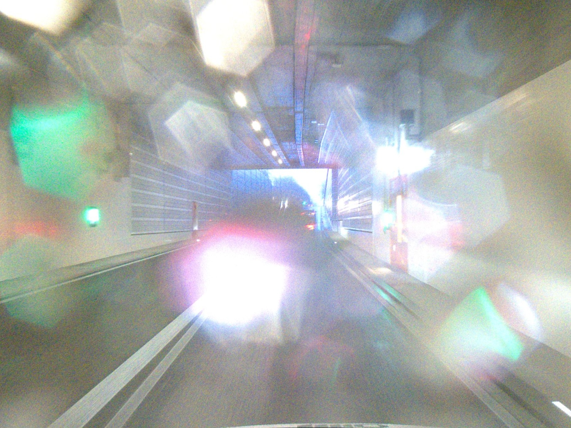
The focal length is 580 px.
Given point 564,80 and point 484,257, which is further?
point 484,257

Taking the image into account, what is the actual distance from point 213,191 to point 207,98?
1900 centimetres

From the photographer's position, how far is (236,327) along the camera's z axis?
25.5ft

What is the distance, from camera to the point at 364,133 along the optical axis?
23355mm

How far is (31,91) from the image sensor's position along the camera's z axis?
533 inches

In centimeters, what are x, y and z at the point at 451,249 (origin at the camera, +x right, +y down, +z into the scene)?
(308, 62, 1055)

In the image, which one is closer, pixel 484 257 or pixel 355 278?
pixel 484 257

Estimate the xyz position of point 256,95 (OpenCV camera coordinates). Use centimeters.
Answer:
(-88, -345, 1762)

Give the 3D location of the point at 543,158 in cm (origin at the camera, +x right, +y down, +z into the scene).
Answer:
(303, -62, 664)

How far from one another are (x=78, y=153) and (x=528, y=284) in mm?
12822

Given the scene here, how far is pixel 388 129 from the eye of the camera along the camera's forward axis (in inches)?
678

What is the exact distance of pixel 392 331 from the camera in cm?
733

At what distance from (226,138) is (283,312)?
67.2 ft

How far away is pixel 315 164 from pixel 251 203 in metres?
16.3

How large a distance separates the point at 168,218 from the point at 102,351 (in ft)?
65.4

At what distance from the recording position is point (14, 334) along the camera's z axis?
7.33 meters

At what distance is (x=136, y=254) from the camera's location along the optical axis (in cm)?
1971

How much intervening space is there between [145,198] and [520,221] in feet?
57.2

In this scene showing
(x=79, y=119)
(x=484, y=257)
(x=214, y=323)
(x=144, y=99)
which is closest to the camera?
(x=214, y=323)

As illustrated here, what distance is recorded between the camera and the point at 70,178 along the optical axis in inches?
613

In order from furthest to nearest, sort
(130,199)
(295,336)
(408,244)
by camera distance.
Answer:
(130,199)
(408,244)
(295,336)

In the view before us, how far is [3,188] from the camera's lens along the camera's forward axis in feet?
40.0
